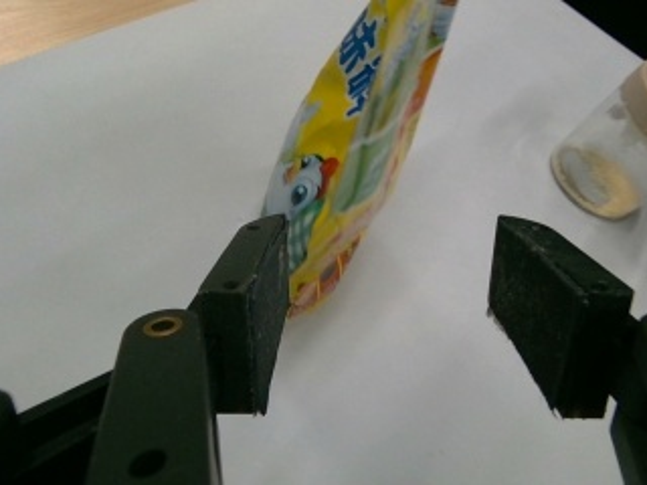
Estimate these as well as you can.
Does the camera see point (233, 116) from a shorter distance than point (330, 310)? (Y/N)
N

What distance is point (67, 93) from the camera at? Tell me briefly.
The camera sees point (67, 93) at a depth of 261 millimeters.

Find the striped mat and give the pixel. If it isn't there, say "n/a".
n/a

